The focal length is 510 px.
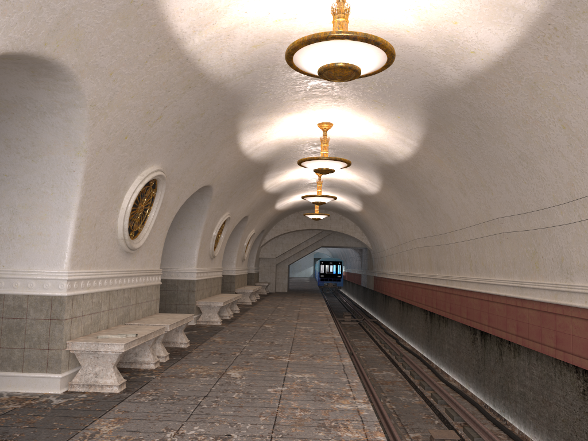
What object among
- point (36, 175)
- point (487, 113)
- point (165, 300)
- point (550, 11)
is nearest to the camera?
point (550, 11)

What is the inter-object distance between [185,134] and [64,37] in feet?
10.6

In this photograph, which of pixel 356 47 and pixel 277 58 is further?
pixel 277 58

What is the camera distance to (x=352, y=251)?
33.8m

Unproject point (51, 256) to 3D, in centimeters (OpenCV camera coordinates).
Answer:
(-251, 37, 526)

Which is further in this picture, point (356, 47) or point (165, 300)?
point (165, 300)

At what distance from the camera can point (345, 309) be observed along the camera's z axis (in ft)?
97.8

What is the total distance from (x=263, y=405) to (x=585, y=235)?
12.8ft

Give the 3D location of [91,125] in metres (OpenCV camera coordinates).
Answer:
(-1.92, -0.90, 4.84)

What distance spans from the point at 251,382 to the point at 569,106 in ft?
14.5

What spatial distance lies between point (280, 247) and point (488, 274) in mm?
16386

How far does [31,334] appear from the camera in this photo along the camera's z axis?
5.19 m

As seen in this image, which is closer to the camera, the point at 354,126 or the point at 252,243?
the point at 354,126

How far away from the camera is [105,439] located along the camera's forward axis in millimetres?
3843

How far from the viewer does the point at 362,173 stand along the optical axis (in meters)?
13.4

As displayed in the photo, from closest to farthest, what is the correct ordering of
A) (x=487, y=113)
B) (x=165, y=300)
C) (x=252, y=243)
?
1. (x=487, y=113)
2. (x=165, y=300)
3. (x=252, y=243)

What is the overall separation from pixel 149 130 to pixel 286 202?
13.4 metres

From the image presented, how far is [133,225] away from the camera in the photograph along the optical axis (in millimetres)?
7362

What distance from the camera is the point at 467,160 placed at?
790cm

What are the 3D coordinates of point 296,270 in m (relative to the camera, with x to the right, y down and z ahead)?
(0.31, 6.05, 61.33)

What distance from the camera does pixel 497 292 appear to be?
8.31 m

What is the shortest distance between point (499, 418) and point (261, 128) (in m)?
6.24

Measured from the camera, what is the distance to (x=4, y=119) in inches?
187
